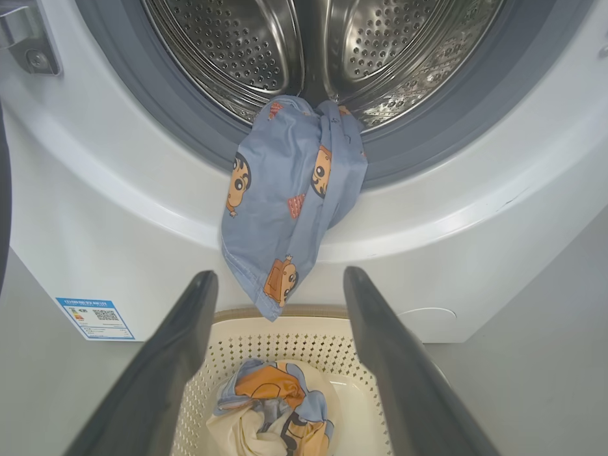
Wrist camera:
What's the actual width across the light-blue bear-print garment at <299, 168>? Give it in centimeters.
9.4 cm
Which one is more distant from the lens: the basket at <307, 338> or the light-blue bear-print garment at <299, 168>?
The basket
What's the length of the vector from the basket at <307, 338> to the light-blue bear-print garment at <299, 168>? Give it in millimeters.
244 mm
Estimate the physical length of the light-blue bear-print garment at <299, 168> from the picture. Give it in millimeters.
186 mm
